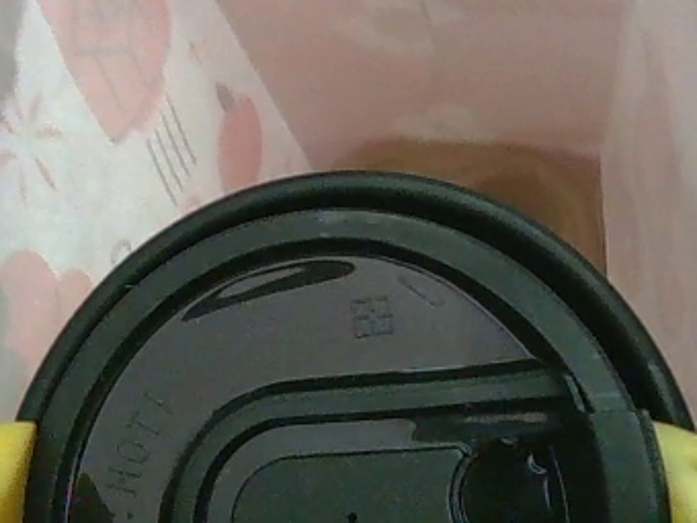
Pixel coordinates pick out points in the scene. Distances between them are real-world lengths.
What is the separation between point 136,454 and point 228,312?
0.019 m

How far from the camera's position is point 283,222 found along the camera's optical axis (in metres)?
0.097

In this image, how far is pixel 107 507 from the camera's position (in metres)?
0.089

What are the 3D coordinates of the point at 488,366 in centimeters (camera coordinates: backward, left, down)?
(-9.2, -1.6, 1.1)

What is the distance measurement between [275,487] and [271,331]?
0.057 feet

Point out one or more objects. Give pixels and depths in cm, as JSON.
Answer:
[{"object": "black lid", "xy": [349, 374], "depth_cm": 9.3}]

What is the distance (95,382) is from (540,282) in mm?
52

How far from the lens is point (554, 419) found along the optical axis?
88mm

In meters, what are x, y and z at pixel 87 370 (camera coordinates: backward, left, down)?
(-0.093, 0.030, 0.012)

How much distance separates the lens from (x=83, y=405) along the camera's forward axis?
0.092 meters

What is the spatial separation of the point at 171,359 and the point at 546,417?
0.140ft

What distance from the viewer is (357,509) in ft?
0.287

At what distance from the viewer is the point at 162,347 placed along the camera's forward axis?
96mm

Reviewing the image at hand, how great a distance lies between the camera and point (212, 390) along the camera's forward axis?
9.3 centimetres

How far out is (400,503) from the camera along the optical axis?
87 millimetres
